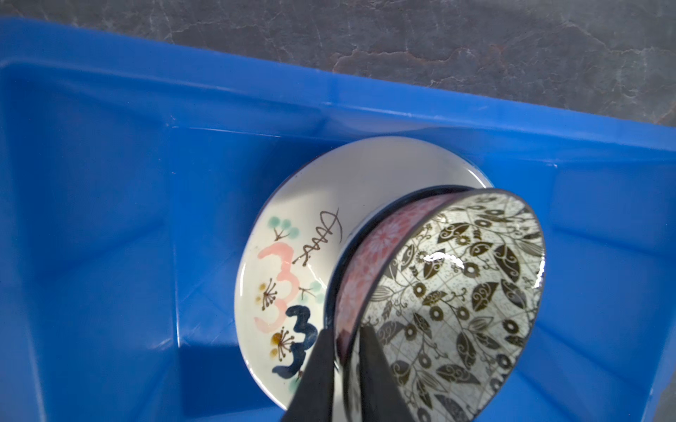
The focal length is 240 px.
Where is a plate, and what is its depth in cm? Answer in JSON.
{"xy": [313, 214], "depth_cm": 15.3}
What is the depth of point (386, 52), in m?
0.185
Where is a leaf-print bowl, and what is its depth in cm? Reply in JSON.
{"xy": [440, 280], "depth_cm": 14.7}
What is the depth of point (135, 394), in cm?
13.3
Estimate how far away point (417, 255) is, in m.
0.142
